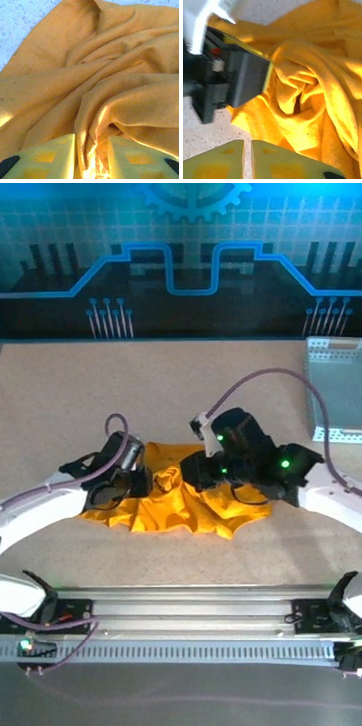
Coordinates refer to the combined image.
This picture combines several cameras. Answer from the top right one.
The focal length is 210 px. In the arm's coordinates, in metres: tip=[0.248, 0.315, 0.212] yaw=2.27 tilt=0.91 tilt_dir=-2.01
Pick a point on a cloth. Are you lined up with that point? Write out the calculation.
Cloth: at (341, 75)
Going straight down, the gripper lands at: (317, 146)
Gap right in the picture ≈ 0.035 m
Gap up in the picture ≈ 0.059 m
Picture right, in the arm's axes = (cos(yaw), sin(yaw)) = (cos(2.27), sin(2.27)) = (-0.644, 0.765)
Picture up, in the arm's axes = (-sin(yaw), cos(yaw)) = (-0.765, -0.644)
Move = gap right * picture right + gap up * picture up = 0.035 * (-0.644, 0.765) + 0.059 * (-0.765, -0.644) = (-0.068, -0.011) m
Goal = tip + move = (0.248, 0.315) + (-0.068, -0.011) = (0.180, 0.304) m
Length of the move = sqrt((-0.068)^2 + (-0.011)^2) = 0.069 m
Lined up (within 0.02 m)? 0.069 >= 0.02, so no
